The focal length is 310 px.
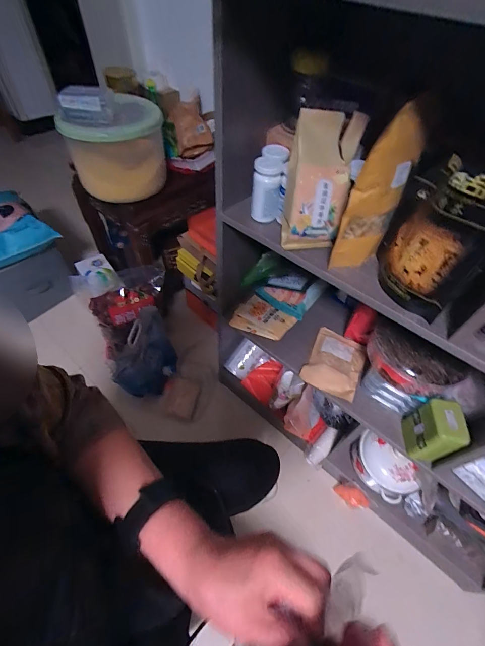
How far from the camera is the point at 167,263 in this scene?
1.291 metres

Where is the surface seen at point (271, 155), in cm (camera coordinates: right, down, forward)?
(5.2, -29.8, 54.6)

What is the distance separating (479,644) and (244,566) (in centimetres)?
101.9

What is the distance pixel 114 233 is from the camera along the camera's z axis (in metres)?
1.210

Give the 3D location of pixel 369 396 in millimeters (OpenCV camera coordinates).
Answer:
(306, 178, 740)

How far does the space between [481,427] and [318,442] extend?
0.466m

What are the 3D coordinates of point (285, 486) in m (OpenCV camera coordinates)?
(0.139, 0.533, 1.000)

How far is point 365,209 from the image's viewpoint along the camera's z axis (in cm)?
44.8

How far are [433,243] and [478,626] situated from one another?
104.8 cm

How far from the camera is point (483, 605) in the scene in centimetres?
82.1

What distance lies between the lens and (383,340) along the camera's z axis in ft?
2.115

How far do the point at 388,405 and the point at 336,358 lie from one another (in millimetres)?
160

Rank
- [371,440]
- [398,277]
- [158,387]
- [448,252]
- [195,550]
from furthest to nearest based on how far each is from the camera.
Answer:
[158,387] → [371,440] → [398,277] → [448,252] → [195,550]

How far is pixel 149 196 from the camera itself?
37.48 inches

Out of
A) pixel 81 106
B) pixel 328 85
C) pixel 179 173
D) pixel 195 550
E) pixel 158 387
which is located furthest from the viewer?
pixel 158 387

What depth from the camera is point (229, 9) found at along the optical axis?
396mm

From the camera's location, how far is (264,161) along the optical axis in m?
0.543

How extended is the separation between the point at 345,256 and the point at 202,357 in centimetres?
85.7

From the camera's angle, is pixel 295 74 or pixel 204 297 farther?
pixel 204 297

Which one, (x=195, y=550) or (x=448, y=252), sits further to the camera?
(x=448, y=252)

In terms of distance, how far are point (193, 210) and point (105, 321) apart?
510 mm

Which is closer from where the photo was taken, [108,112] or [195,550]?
[195,550]

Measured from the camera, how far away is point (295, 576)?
23.5 cm
